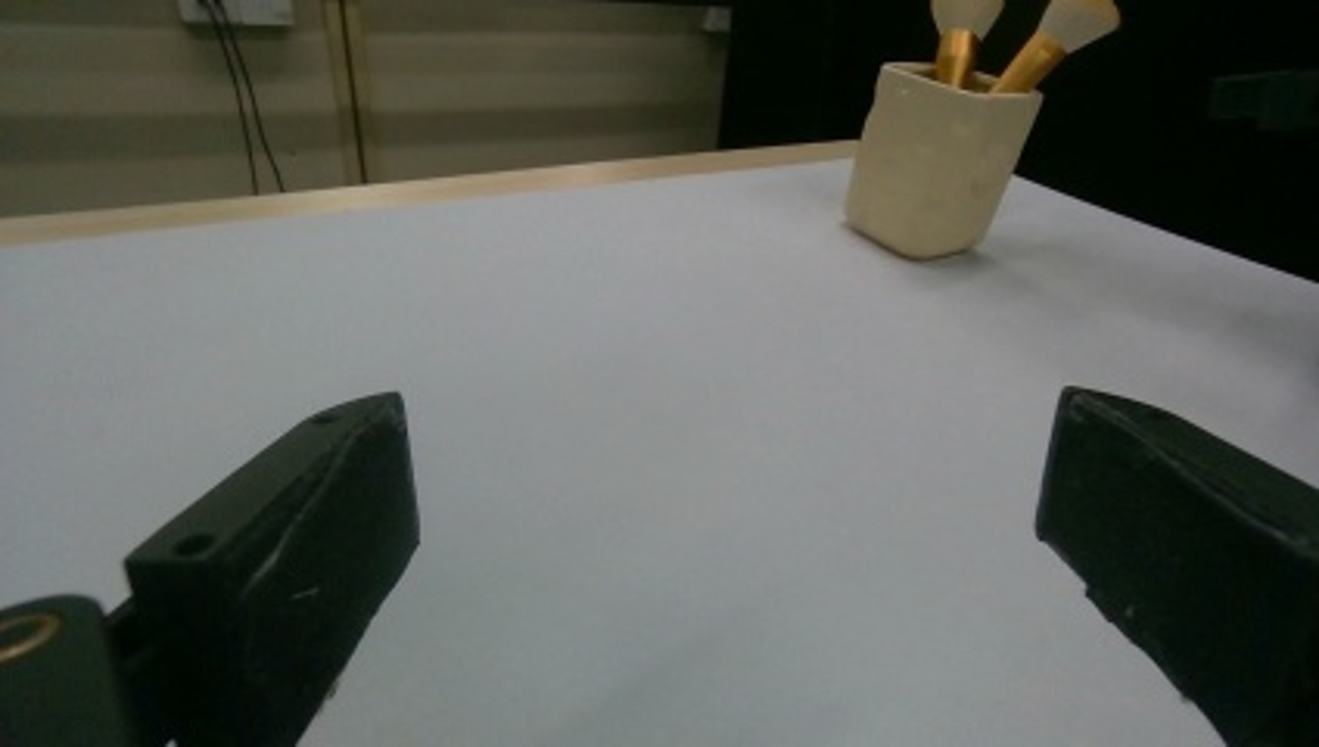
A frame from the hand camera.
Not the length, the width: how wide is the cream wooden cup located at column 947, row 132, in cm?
9.8 centimeters
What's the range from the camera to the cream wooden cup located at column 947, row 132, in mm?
403 millimeters
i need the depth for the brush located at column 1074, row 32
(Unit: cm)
39.2 centimeters
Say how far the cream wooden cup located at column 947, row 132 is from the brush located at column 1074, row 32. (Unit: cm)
9.0 centimeters
